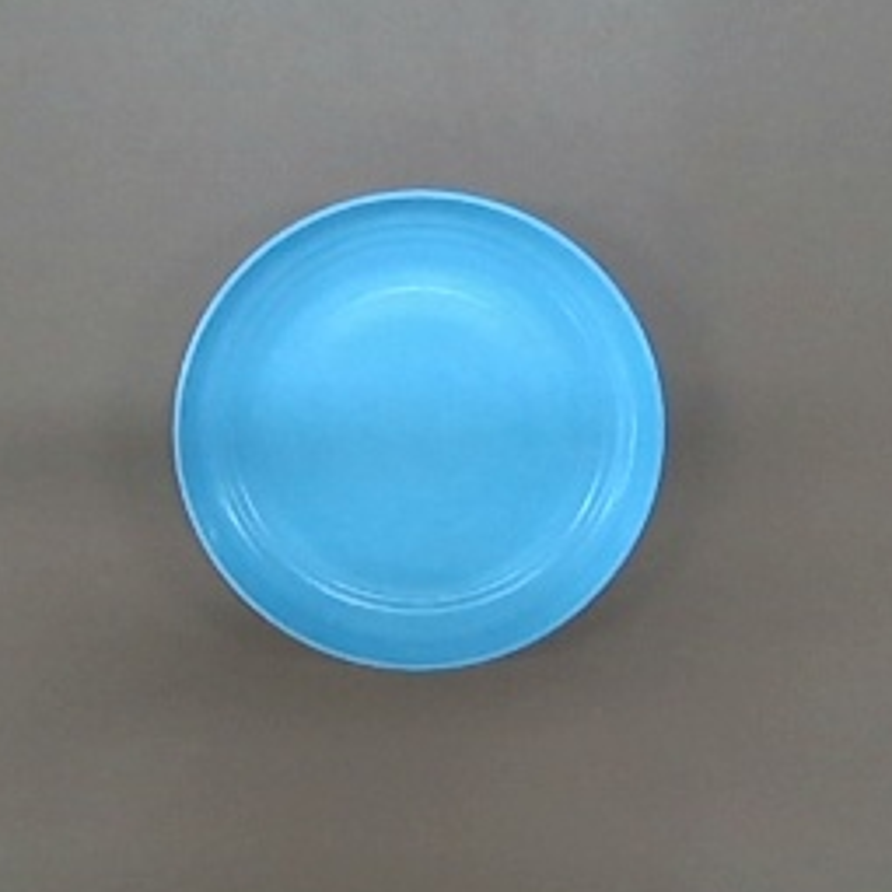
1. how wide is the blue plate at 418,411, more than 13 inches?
No
